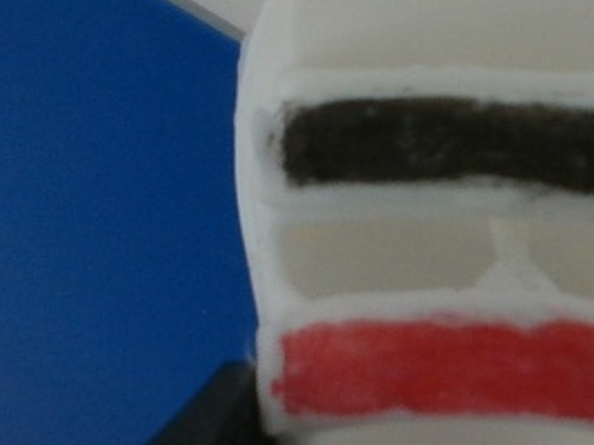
Prompt: Measure how far the spot at column 523, row 18 and the spot at column 468, row 121 are from each other. Report lengths in cm.
Response: around 1.1 cm

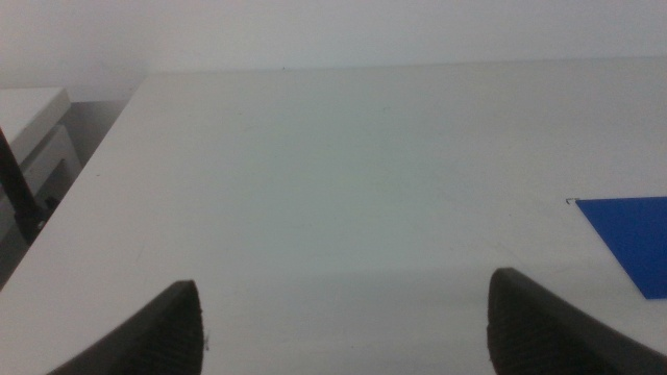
Prompt: Measure how far the spot at column 192, row 333 and the spot at column 290, row 343 are from each other. Report lengths in cm.
Response: around 16.3 cm

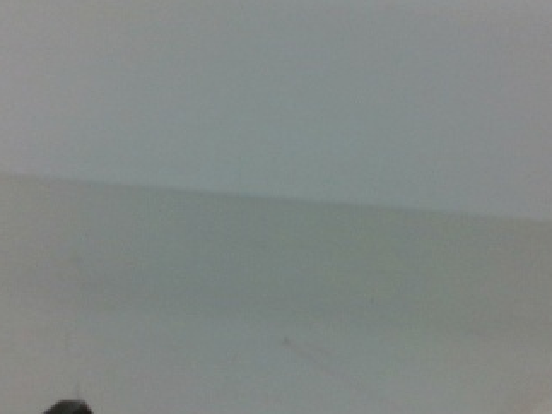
Prompt: Measure how far the spot at column 294, row 156 and the spot at column 340, row 124 are from each other. Report lengths in cm.
Response: around 4.8 cm

